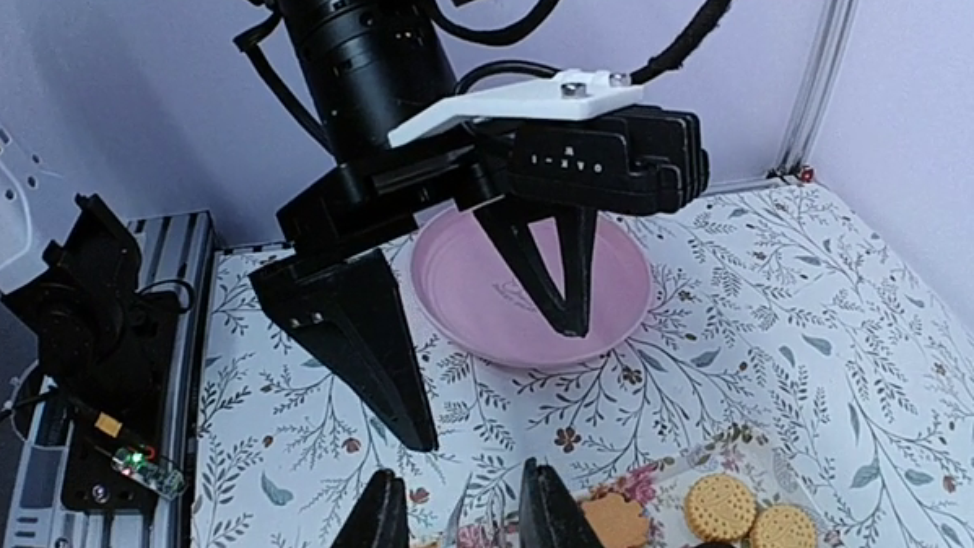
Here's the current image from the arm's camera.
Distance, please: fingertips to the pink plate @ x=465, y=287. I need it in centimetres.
roughly 35.6 centimetres

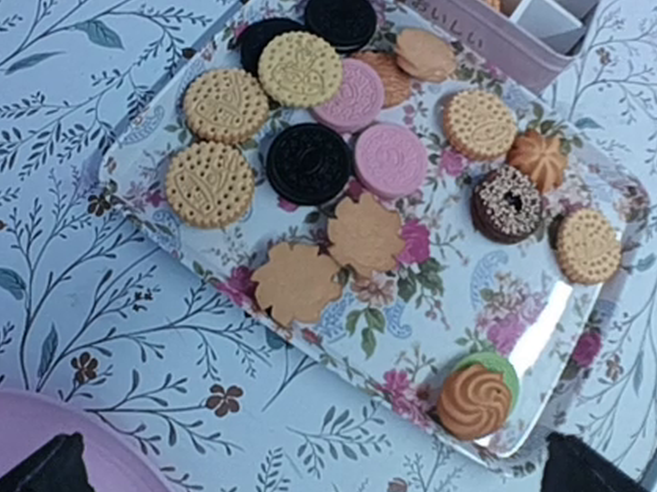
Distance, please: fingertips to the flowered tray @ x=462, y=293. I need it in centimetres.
roughly 21.4 centimetres

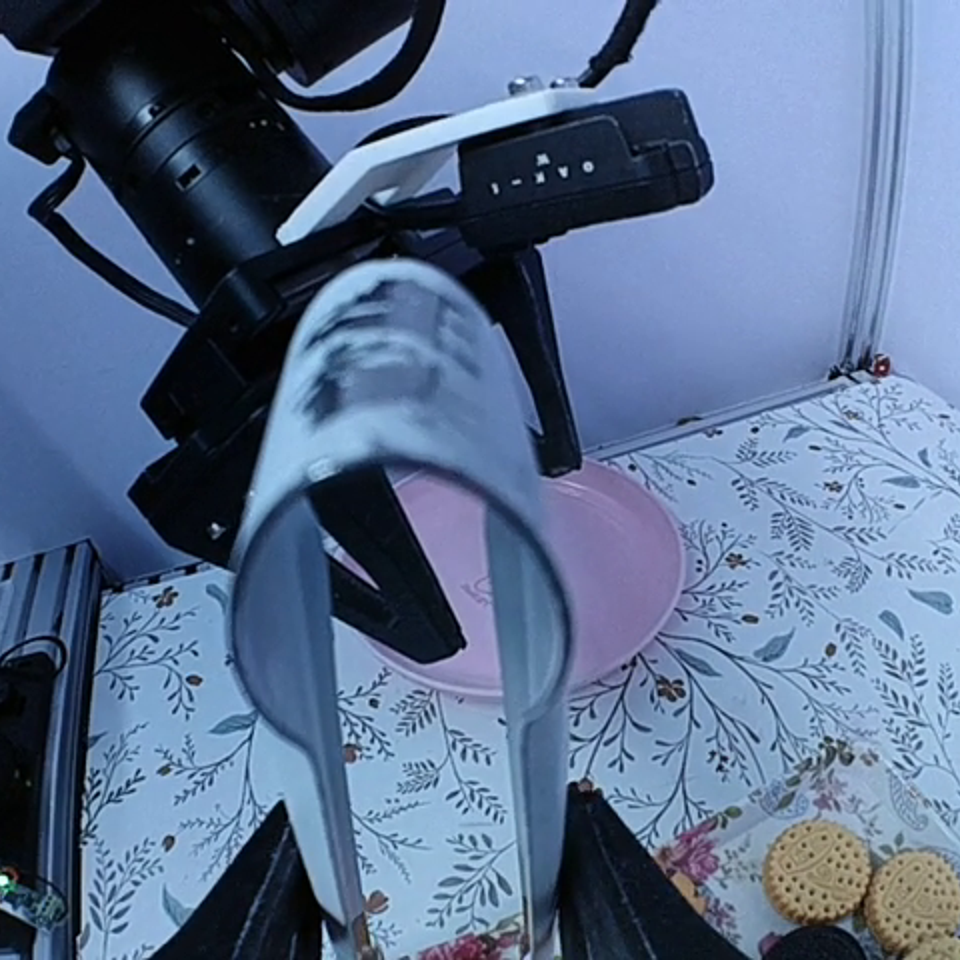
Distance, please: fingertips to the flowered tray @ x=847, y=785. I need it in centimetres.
roughly 26.6 centimetres

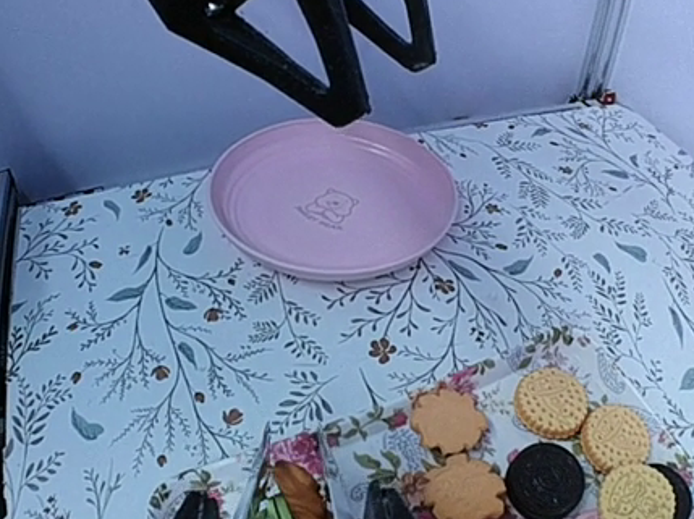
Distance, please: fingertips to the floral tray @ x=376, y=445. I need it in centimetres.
roughly 21.7 centimetres

